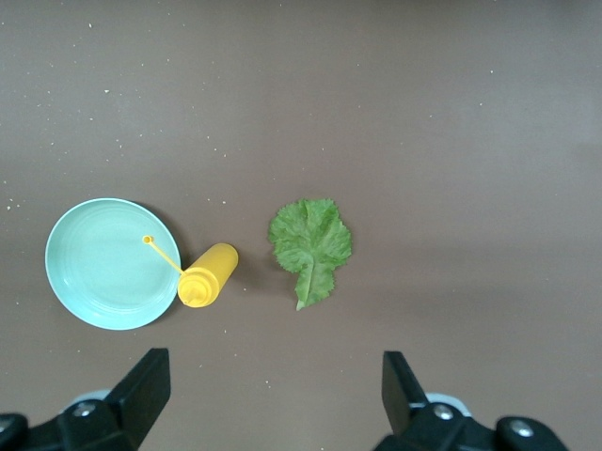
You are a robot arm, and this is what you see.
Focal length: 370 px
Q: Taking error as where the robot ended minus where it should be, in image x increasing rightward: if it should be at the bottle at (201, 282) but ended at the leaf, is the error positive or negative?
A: positive
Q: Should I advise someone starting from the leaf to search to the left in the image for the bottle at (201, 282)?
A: yes
